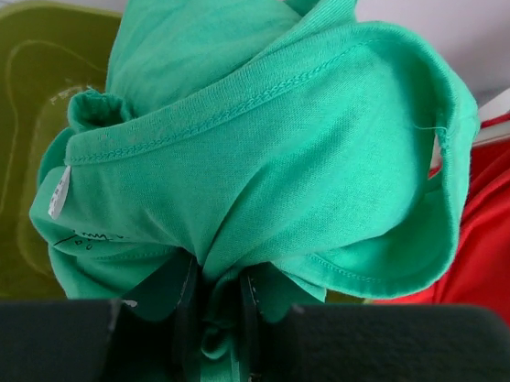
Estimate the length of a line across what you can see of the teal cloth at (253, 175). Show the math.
Actual size ~ 12.9 cm
Edges: (118, 33), (369, 297)
Apparent size = sqrt((369 - 118)**2 + (297 - 33)**2) = 364 px
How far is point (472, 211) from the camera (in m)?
0.425
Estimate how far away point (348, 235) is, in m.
0.103
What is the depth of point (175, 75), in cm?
11.3
